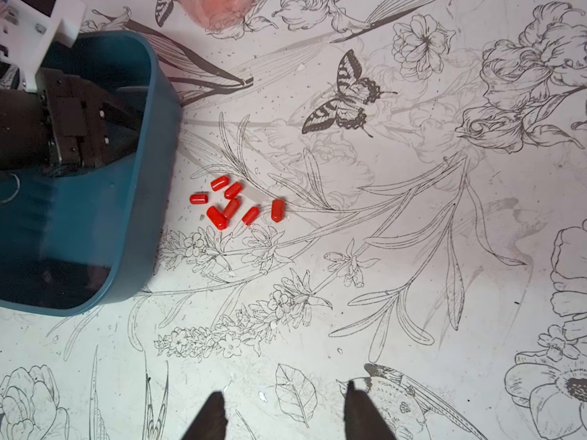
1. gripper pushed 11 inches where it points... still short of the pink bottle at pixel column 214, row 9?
yes
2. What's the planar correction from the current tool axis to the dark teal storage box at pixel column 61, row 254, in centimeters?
24.6 to the left, 8.8 down
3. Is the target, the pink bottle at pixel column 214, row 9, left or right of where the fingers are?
left
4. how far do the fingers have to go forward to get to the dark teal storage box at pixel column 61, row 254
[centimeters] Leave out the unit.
23.2
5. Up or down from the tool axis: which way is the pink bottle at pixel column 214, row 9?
up
